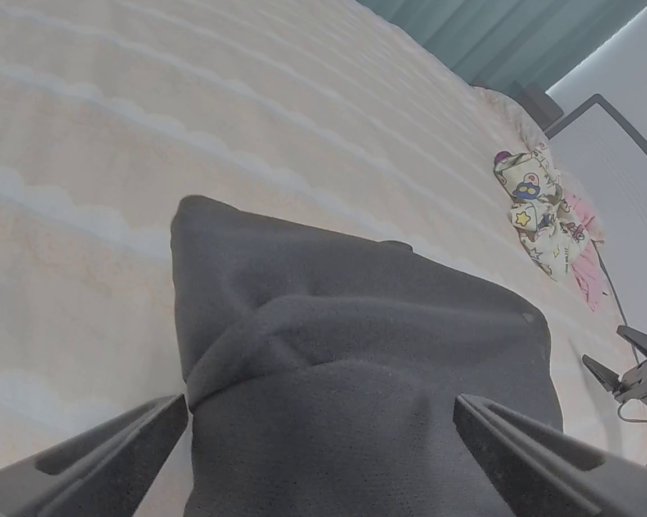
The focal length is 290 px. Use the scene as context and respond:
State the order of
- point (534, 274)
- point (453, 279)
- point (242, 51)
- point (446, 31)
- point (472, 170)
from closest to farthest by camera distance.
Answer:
1. point (453, 279)
2. point (242, 51)
3. point (534, 274)
4. point (472, 170)
5. point (446, 31)

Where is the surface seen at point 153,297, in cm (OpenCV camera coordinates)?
(-7.0, 1.6, 10.8)

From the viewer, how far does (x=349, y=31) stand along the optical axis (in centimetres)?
48.0

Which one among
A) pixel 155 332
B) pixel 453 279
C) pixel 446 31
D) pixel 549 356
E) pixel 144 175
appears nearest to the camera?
pixel 155 332

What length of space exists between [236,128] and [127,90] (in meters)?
0.077

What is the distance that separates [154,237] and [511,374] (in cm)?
25.6

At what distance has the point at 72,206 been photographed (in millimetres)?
104

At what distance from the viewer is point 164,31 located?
0.196 metres

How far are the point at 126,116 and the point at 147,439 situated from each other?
166 mm

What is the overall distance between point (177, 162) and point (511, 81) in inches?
75.90

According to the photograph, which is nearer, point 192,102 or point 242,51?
point 192,102

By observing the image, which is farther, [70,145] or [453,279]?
[453,279]

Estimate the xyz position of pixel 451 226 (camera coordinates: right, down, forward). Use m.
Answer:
(0.127, -0.032, 0.275)

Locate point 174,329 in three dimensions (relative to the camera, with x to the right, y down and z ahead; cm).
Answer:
(-6.0, 2.8, 10.7)

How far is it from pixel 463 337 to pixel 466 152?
0.379m

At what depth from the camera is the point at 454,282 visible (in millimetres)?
208

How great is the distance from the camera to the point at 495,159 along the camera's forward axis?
0.542 meters

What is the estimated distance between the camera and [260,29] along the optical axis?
28.5cm

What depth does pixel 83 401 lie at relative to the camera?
0.077 meters

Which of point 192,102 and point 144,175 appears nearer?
point 144,175

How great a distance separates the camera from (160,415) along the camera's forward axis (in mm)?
74

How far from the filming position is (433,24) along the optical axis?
1132 mm

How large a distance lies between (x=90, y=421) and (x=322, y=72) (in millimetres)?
359
